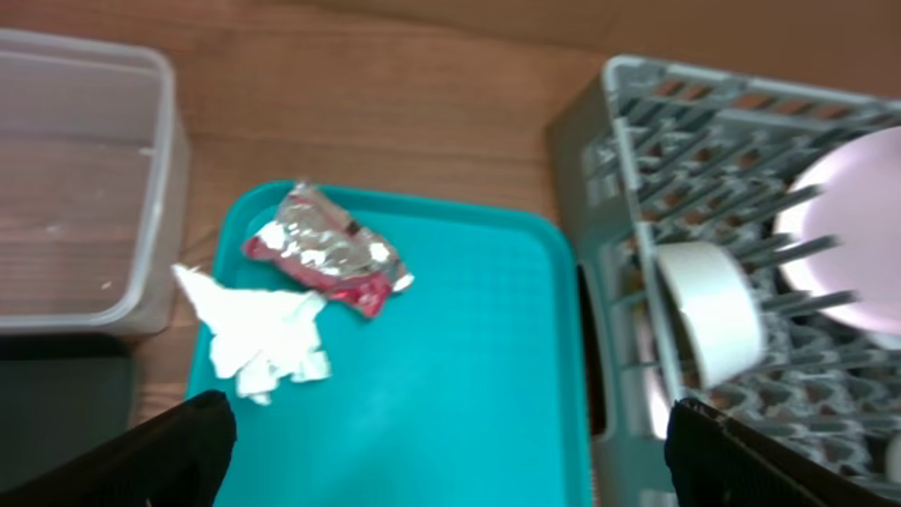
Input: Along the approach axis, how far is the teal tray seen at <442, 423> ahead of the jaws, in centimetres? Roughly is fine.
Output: Something like 19 centimetres.
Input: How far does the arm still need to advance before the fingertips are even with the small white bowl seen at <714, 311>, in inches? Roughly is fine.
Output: 7 inches in the pointing direction.
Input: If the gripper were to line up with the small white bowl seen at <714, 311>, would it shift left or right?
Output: The small white bowl seen at <714, 311>? right.
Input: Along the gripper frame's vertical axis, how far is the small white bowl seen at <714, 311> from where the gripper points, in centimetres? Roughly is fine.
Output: Go 10 centimetres down.
